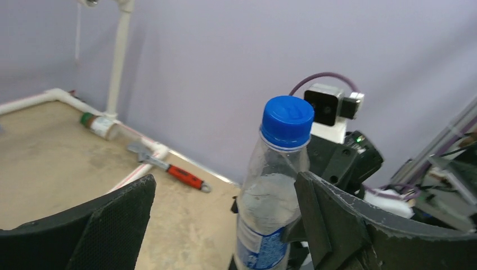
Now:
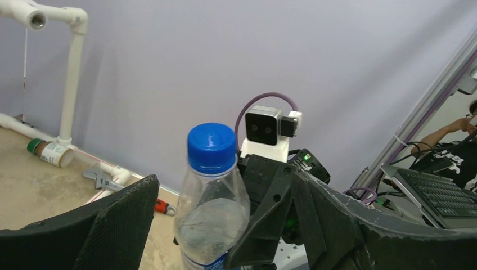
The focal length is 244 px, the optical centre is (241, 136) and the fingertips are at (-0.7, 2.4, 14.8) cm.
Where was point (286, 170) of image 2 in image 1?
[344, 152]
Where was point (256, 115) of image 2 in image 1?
[316, 93]
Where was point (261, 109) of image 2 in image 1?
[322, 88]
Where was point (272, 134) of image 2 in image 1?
[331, 114]
